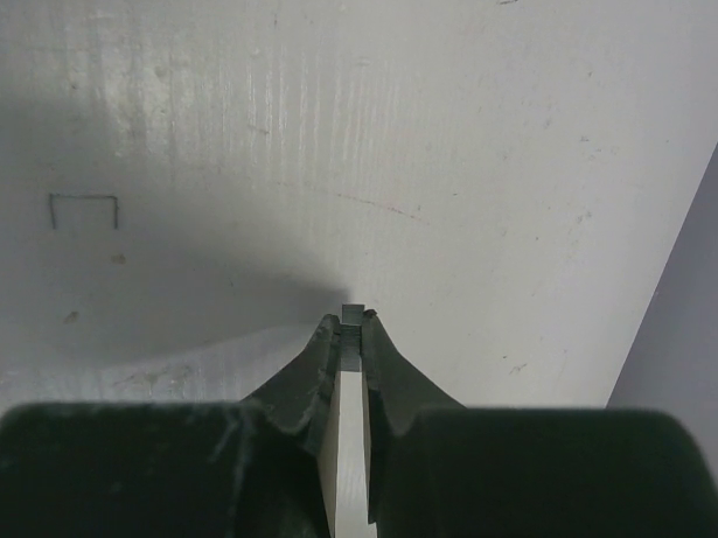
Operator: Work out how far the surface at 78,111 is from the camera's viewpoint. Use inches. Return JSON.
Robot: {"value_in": 3.5}
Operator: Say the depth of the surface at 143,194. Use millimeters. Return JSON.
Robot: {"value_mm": 103}
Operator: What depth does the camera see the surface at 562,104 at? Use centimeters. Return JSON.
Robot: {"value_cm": 19.3}
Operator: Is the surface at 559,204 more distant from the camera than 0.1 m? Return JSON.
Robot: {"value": true}
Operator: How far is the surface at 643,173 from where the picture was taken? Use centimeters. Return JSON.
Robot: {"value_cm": 27.8}
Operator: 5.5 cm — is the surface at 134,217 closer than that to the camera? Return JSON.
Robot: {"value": false}
